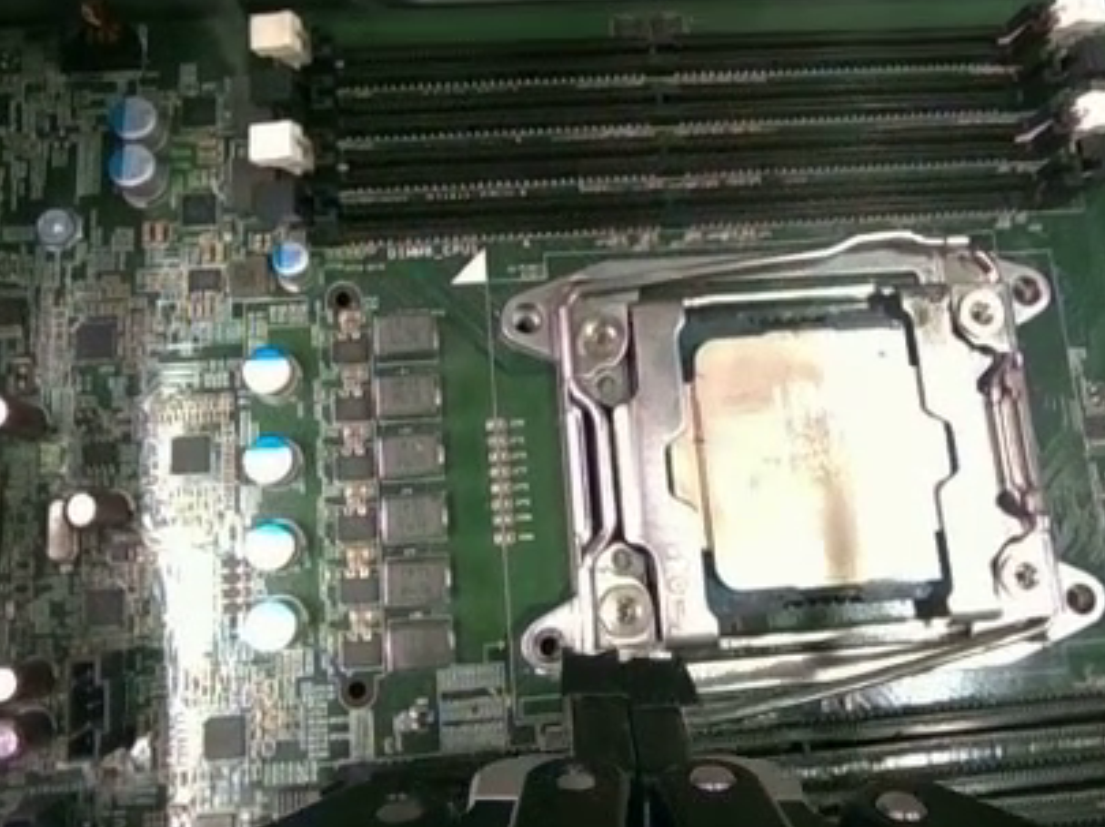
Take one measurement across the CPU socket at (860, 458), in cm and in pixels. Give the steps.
Physical size ≈ 8.4 cm
Endpoints: (568, 490), (1032, 440)
Size in pixels = √((1032 − 568)² + (490 − 440)²) = 467 px
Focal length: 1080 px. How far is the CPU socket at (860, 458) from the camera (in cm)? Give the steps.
Distance from the camera = focal length × physical size ÷ size in pixels = 1080 × 8.4 ÷ 467 = 19.4 cm
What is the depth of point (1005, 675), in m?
0.19
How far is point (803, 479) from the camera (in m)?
0.19
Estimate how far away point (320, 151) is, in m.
0.19
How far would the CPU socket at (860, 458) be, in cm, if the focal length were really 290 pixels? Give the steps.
Distance from the camera = focal length × physical size ÷ size in pixels = 290 × 8.4 ÷ 467 = 5.2 cm
